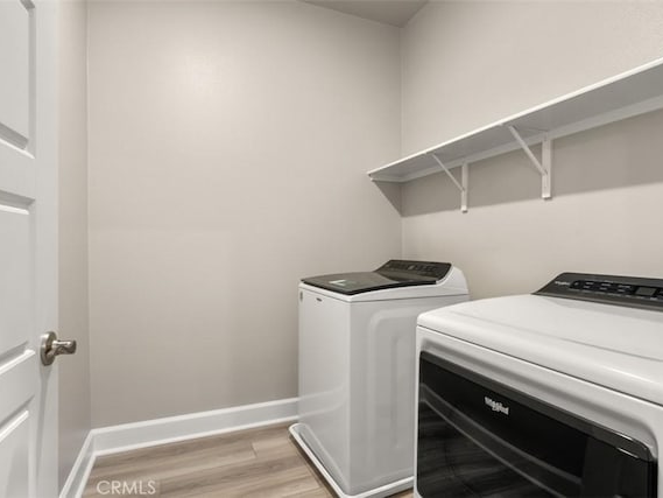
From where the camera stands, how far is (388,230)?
8.14ft

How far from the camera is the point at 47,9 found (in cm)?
82

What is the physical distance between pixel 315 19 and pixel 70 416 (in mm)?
2464

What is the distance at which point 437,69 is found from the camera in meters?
2.14

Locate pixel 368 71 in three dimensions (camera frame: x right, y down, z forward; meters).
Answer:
(0.25, -1.19, 2.42)

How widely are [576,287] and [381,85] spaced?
183 centimetres

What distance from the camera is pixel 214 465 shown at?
1.76m

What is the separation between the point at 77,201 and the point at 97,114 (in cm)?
50

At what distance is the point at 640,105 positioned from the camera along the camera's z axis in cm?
116

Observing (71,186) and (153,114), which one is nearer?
(71,186)

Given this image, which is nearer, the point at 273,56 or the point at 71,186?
the point at 71,186

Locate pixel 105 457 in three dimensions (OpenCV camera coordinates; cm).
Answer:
(-113, 105, 185)

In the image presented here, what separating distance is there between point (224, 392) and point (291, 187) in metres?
1.27

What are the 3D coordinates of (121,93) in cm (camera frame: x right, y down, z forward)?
(-108, -80, 191)

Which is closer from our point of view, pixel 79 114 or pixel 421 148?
pixel 79 114

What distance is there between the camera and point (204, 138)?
2063 millimetres

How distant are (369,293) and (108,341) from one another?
140 centimetres

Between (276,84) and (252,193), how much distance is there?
0.68m

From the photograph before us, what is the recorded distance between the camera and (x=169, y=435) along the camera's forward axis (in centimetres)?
198

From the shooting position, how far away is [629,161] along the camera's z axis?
47.5 inches

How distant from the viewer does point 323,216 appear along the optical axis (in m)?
2.31
